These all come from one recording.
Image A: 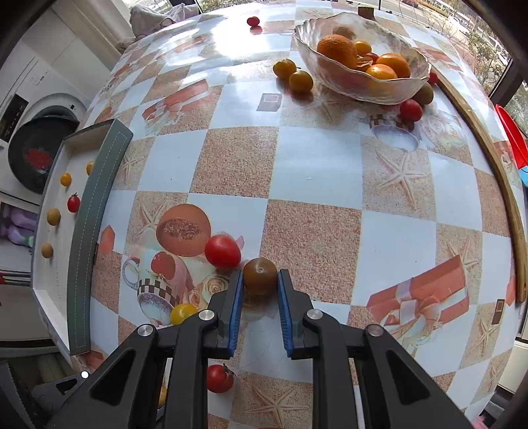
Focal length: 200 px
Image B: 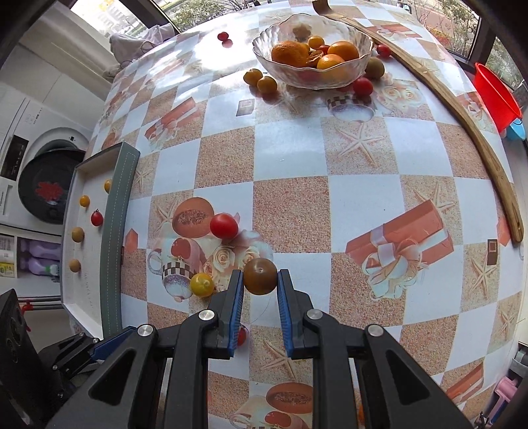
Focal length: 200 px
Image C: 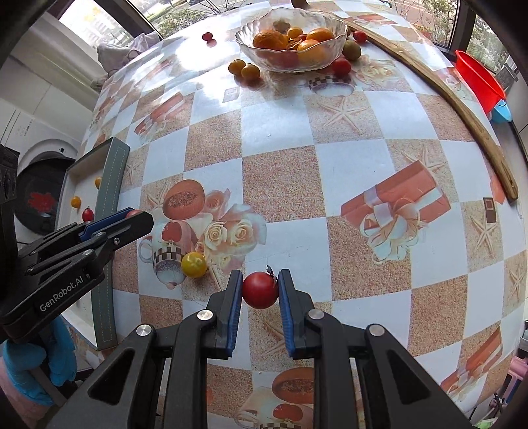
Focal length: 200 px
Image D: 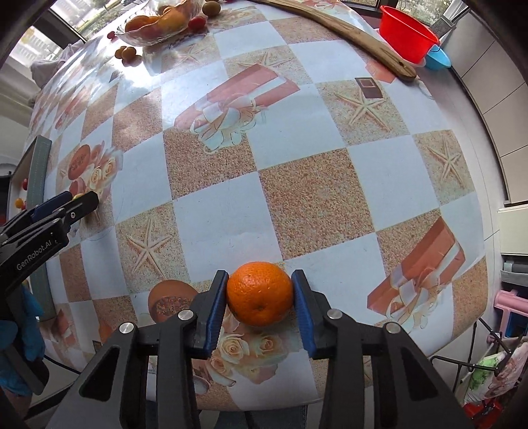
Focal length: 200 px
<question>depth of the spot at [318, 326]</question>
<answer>0.073m, roughly.</answer>
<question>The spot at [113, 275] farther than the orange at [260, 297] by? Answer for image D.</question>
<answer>It's 0.048m deeper.</answer>
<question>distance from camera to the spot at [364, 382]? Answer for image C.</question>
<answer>Looks like 0.050m.</answer>
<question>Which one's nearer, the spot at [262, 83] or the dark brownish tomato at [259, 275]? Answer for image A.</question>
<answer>That's the dark brownish tomato at [259, 275].</answer>
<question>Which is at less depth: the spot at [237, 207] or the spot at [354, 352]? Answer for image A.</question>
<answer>The spot at [354, 352] is closer.</answer>
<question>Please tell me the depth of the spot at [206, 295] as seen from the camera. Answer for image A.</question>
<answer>Close to 0.139m.</answer>
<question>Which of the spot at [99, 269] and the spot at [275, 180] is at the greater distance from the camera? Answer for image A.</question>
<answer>That would be the spot at [99, 269].</answer>
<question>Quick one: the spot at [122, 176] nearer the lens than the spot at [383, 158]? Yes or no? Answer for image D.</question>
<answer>No</answer>
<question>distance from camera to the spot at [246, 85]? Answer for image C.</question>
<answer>Estimated at 0.198m.</answer>
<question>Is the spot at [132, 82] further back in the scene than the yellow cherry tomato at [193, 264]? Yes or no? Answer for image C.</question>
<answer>Yes</answer>
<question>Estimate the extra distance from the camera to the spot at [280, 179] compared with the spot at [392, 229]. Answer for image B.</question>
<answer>About 0.037m further away.</answer>
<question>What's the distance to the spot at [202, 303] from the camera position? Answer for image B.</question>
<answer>0.181m.</answer>
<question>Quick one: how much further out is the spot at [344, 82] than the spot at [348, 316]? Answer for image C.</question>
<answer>0.032m, approximately.</answer>
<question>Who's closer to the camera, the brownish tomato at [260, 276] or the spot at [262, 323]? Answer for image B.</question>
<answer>Looks like the brownish tomato at [260, 276].</answer>
